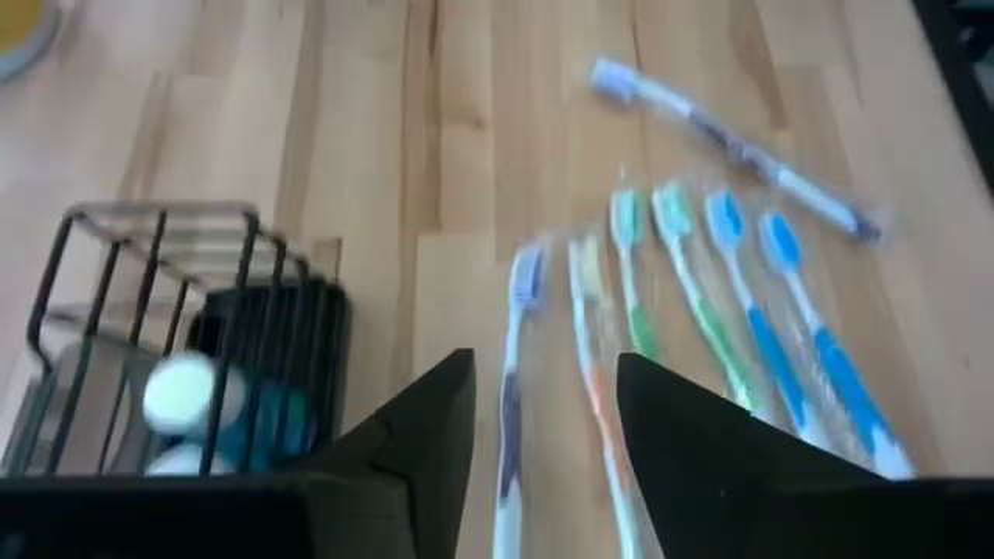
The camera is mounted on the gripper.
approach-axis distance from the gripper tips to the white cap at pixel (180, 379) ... 43 mm.
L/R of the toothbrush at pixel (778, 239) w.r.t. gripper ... Right.
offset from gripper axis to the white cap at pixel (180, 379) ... 113 mm to the left, 28 mm down.
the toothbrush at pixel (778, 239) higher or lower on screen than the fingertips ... Higher.
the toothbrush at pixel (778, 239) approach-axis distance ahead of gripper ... 162 mm.
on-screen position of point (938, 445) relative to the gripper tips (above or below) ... Below.
